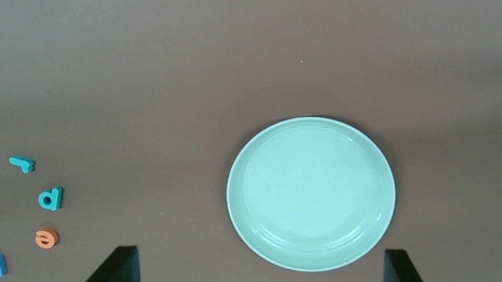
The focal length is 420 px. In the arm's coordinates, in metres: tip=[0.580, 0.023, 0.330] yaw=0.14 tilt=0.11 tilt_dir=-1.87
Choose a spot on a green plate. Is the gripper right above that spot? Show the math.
Green plate: pixel (312, 194)
Going straight down, the gripper lands at: (294, 95)
Error right in the picture ≈ 0.020 m
Error up in the picture ≈ -0.124 m
Picture right, in the arm's axes = (cos(yaw), sin(yaw)) = (cos(0.14), sin(0.14)) = (0.990, 0.140)
Picture up, in the arm's axes = (-sin(yaw), cos(yaw)) = (-0.140, 0.990)
Move = error right × picture right + error up × picture up = 0.020 × (0.990, 0.140) + (-0.124) × (-0.140, 0.990) = (0.037, -0.120) m
New position = tip + move = (0.580, 0.023) + (0.037, -0.120) = (0.617, -0.097) m
Distance to move = √(0.037² + (-0.120)²) = 0.126 m
Lined up (within 0.02 m)? 0.126 ≥ 0.02, so no
